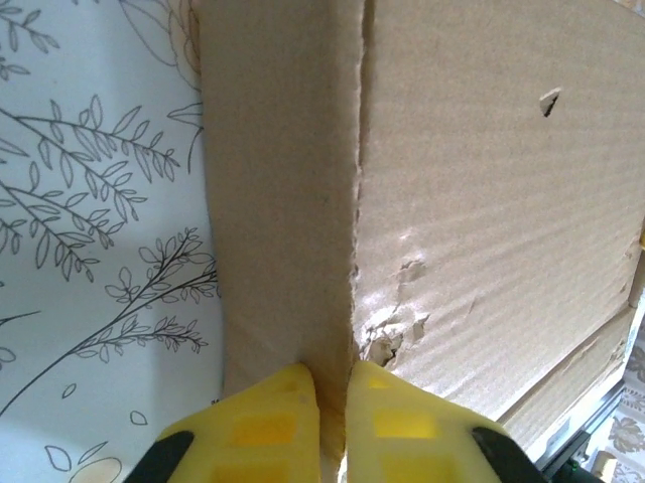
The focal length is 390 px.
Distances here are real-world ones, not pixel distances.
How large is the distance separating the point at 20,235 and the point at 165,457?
58 millimetres

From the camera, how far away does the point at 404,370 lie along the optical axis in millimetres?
115

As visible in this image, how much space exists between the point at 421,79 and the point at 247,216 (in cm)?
5.0

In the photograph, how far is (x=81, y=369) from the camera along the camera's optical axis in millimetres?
98

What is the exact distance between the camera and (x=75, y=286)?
0.303 ft

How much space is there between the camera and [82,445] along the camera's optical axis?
0.339 feet

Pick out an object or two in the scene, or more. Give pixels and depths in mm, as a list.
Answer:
- paper box [484,202]: 114 mm

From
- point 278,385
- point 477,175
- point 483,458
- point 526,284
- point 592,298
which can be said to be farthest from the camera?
point 592,298

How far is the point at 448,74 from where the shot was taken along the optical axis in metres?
0.087

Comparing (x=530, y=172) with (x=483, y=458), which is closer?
(x=483, y=458)

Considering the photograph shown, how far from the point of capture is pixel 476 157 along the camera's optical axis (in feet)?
0.340

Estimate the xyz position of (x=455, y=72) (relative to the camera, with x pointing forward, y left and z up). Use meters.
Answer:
(0.088, -0.029, 0.038)

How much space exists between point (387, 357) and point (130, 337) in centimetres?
6.9

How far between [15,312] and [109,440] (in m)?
0.046

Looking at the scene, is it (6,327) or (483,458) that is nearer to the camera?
(483,458)

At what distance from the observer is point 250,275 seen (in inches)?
4.06

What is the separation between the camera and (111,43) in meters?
0.084

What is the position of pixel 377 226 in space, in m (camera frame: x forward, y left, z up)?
(0.085, -0.011, 0.003)
